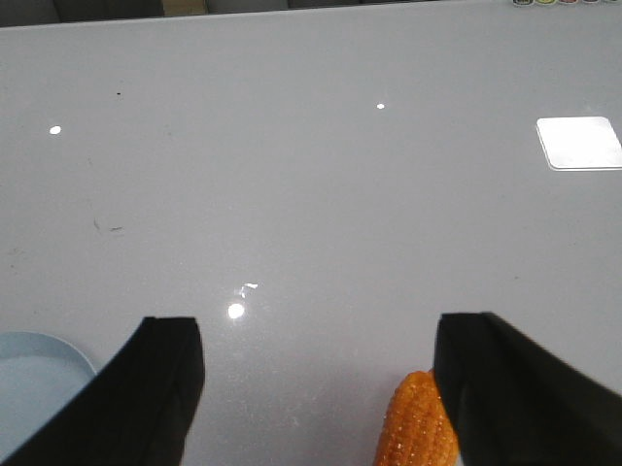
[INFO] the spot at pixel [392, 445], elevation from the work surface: 4.0cm.
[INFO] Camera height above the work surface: 33.4cm.
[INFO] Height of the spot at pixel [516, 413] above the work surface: 24.8cm.
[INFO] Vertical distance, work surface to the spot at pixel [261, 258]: 0.0cm.
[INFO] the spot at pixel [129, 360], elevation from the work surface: 24.8cm.
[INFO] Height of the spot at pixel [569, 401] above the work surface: 25.3cm.
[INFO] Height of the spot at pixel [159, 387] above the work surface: 25.1cm.
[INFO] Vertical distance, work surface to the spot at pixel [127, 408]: 25.5cm.
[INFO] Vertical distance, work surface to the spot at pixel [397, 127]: 0.0cm.
